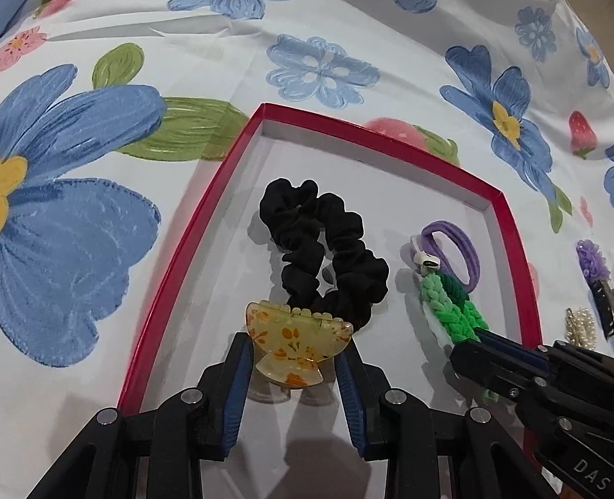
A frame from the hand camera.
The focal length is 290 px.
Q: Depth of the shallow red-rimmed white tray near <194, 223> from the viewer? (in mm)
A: approx. 126 mm
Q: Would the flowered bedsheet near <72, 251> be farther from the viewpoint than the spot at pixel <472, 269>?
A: no
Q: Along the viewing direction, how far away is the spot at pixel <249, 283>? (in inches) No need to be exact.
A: approx. 5 in
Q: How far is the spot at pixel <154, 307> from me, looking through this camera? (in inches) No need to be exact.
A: approx. 4 in
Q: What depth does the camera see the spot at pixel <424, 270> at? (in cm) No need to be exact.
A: approx. 16 cm
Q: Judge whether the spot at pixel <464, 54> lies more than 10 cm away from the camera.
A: yes
